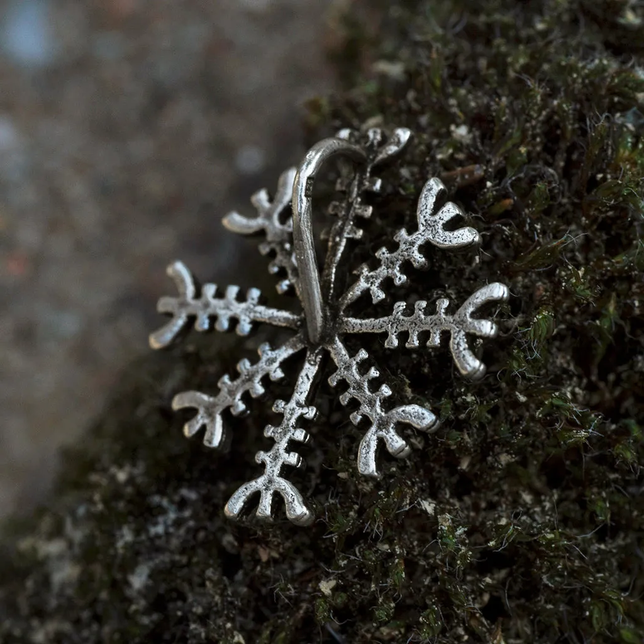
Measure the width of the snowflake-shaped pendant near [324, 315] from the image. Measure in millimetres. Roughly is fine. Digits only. 32
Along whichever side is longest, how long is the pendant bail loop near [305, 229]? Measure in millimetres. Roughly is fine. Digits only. 15
